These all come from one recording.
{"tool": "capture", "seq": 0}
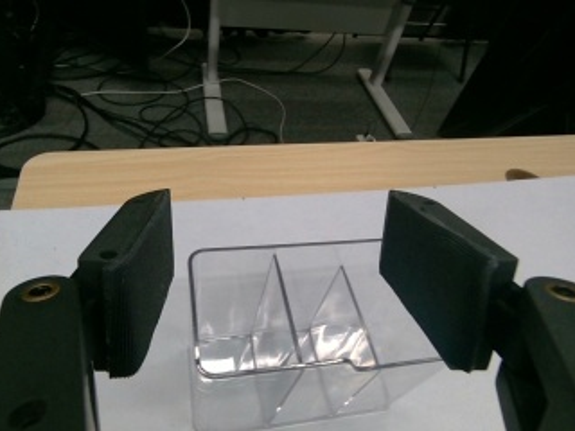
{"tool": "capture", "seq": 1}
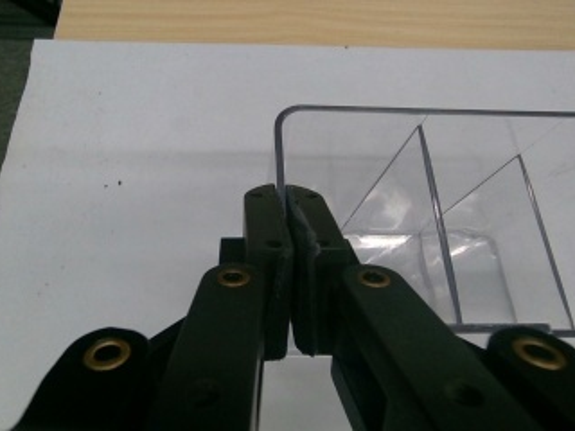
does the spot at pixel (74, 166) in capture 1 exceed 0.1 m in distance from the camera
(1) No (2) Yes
(2) Yes
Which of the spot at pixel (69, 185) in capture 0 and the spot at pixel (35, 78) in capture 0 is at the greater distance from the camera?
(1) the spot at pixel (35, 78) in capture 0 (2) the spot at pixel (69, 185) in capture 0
(1) the spot at pixel (35, 78) in capture 0
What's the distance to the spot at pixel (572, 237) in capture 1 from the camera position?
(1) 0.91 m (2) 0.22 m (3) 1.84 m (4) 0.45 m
(2) 0.22 m
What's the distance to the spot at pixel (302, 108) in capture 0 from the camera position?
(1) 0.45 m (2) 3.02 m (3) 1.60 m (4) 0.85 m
(3) 1.60 m
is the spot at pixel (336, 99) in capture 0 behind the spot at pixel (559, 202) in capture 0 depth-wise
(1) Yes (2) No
(1) Yes
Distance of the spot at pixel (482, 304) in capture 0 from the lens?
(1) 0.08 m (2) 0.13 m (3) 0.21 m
(1) 0.08 m
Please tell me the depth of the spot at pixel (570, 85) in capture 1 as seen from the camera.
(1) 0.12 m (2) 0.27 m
(2) 0.27 m
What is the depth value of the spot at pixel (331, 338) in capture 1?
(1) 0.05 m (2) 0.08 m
(2) 0.08 m
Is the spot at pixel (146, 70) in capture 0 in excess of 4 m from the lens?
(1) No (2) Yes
(1) No
